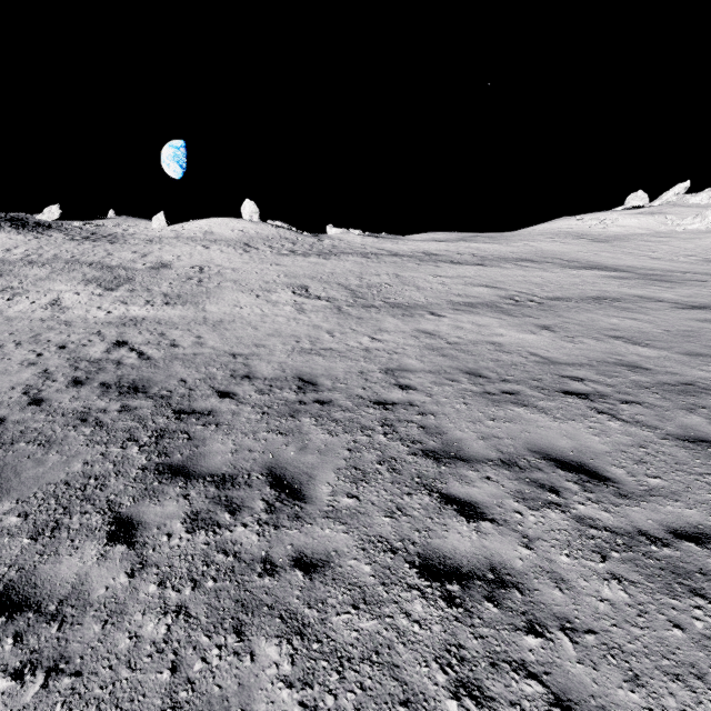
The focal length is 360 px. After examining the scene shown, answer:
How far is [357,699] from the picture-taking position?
8.37 feet

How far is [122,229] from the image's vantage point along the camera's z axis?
53.6 meters

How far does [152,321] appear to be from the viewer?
50.5ft

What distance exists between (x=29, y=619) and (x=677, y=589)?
589 centimetres

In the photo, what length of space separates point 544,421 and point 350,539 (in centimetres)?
440

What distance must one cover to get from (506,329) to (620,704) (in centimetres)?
1168

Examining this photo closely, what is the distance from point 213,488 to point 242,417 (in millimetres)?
2214

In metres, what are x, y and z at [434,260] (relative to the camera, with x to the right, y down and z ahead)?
(6.71, -8.03, 30.05)

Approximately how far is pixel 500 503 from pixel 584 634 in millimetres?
1587

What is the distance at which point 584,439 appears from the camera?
5844 mm

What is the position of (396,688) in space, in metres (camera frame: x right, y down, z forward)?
(0.30, 2.44, 2.61)

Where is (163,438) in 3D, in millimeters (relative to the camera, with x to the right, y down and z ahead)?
(-3371, 1456, 6254)

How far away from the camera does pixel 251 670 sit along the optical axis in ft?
9.01

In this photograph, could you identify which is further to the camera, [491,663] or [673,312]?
[673,312]

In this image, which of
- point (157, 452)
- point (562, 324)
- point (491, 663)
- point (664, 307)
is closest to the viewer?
point (491, 663)

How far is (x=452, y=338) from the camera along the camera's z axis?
40.3 feet

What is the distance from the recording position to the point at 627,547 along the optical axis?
376cm

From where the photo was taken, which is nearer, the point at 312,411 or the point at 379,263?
the point at 312,411

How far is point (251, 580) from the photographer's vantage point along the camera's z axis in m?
3.50

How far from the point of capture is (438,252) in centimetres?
3519

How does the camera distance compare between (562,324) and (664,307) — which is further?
(664,307)

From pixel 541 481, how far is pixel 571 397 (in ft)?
11.3

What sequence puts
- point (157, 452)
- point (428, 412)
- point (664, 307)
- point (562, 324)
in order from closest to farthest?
1. point (157, 452)
2. point (428, 412)
3. point (562, 324)
4. point (664, 307)
